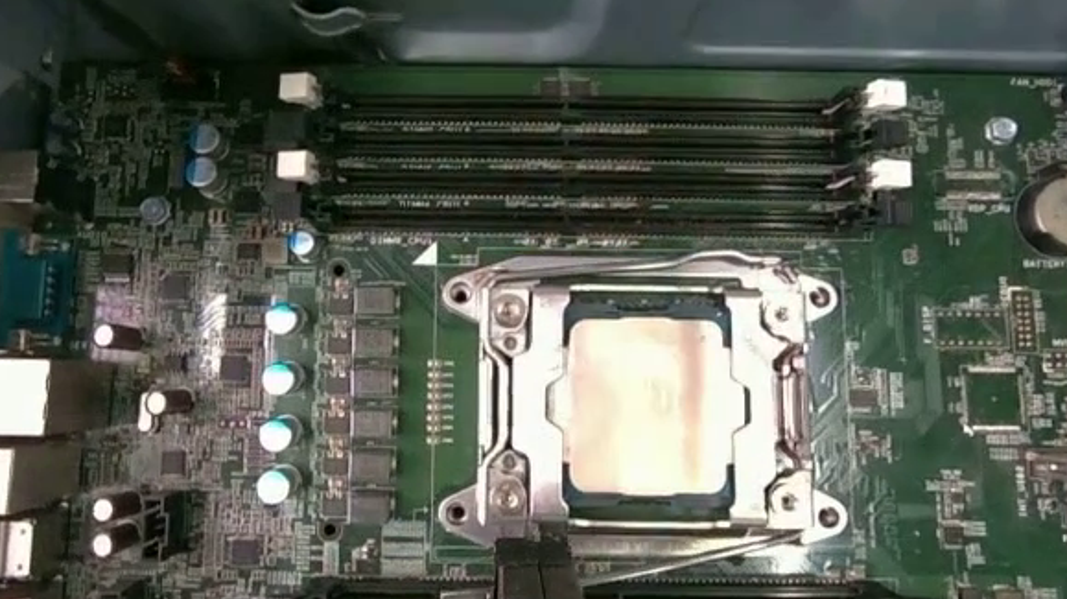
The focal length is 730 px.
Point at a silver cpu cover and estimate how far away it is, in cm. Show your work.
Position in the image: (644, 378)
Edges: (480, 399), (808, 395)
Apparent size = sqrt((808 - 480)^2 + (399 - 395)^2) = 328 px
Real size ≈ 8.2 cm
Depth = focal length * real size / apparent size = 730 * 8.2 / 328 = 18.2 cm
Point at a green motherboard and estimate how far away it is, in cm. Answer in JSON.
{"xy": [946, 360], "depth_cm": 19.0}
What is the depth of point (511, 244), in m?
0.19
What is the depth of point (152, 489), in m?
0.18
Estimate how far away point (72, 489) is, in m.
0.18
